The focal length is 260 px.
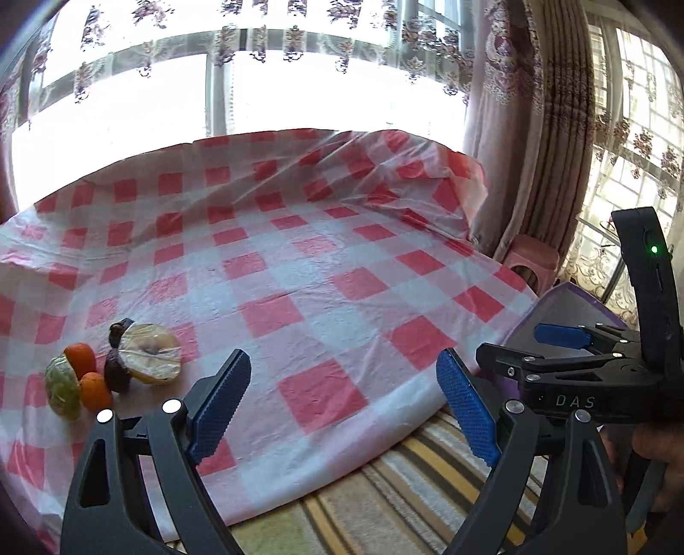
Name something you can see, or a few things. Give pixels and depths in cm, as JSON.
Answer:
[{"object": "red-and-white checked plastic cloth", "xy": [324, 273], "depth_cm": 33.8}, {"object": "wrapped cut pale fruit", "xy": [149, 360], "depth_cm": 17.1}]

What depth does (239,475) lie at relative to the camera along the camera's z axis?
0.441ft

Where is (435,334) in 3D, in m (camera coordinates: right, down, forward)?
(0.095, 0.052, 0.257)

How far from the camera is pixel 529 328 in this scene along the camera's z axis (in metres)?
0.272

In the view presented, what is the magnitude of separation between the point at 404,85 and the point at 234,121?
2.007 feet

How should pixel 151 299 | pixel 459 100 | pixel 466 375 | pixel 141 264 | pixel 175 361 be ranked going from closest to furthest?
1. pixel 466 375
2. pixel 175 361
3. pixel 151 299
4. pixel 141 264
5. pixel 459 100

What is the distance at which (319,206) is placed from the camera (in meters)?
0.550

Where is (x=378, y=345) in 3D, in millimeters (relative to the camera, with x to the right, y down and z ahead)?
(33, 58, 244)

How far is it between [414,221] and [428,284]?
19.1 centimetres

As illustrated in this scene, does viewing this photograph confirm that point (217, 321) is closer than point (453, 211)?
Yes

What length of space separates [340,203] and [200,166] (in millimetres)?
336

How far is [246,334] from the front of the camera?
24.5cm

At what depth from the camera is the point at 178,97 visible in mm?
489

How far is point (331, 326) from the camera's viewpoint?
261 mm

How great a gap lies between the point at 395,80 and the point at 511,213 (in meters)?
0.751

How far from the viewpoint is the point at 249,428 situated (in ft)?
0.548

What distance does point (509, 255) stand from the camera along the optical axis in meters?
1.069

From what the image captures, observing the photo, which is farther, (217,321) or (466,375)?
(217,321)
